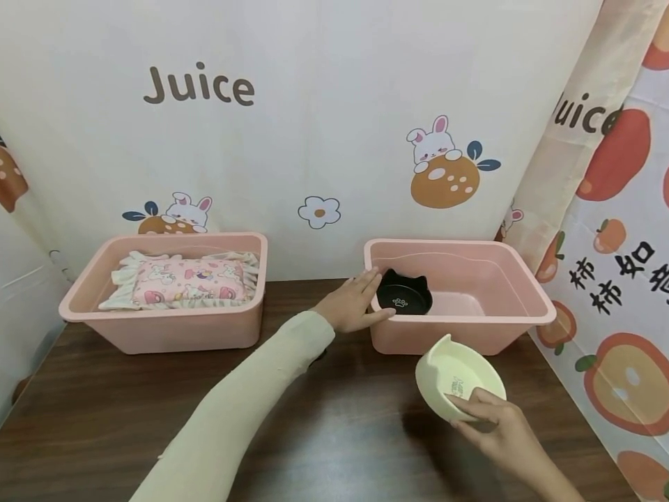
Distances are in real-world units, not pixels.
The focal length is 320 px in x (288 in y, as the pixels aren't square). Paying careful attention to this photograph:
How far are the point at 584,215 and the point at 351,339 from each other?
483 millimetres

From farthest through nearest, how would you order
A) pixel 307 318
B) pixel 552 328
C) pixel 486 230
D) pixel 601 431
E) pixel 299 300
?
pixel 299 300, pixel 486 230, pixel 552 328, pixel 601 431, pixel 307 318

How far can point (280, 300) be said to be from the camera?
0.850m

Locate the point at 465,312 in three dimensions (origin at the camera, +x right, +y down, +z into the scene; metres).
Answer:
(0.308, 0.160, 0.760)

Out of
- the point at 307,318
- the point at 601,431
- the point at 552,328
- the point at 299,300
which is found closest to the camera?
the point at 307,318

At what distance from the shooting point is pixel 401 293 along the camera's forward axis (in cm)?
74.0

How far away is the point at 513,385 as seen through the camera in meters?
0.623

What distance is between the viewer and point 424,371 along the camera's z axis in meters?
0.460

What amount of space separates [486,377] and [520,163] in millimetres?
434

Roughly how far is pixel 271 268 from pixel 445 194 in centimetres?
42.2

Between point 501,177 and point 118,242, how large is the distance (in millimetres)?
764

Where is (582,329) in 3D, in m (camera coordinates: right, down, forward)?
(0.433, 0.152, 0.567)

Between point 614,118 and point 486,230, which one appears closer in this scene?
point 614,118

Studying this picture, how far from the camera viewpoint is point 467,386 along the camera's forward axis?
0.485 meters

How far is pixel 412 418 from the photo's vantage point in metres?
0.565

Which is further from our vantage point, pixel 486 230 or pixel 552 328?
pixel 486 230

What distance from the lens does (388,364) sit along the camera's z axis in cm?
63.8

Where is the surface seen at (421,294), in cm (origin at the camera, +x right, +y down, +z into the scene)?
(18.9, 10.6, 70.9)

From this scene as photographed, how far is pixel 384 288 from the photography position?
76.3cm

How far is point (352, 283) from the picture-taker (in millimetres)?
579

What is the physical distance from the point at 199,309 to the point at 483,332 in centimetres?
51.4

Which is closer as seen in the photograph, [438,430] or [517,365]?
[438,430]

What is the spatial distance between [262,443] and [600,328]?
58.7 centimetres
